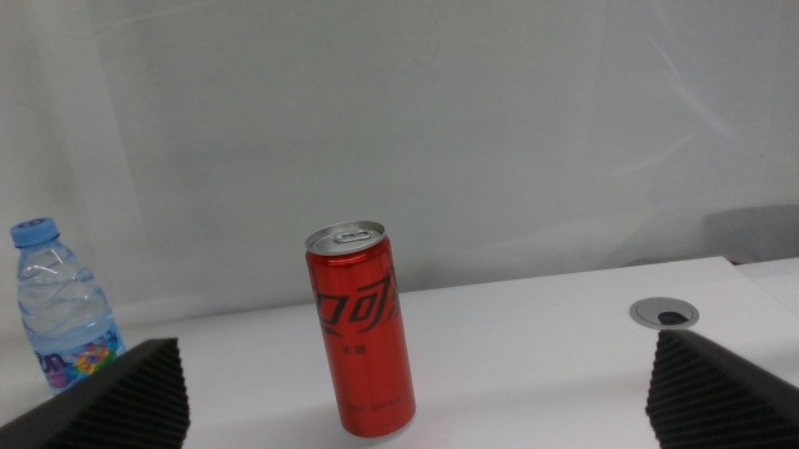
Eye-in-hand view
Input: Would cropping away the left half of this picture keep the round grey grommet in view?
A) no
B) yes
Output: B) yes
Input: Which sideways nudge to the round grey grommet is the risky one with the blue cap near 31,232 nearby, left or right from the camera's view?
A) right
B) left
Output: B) left
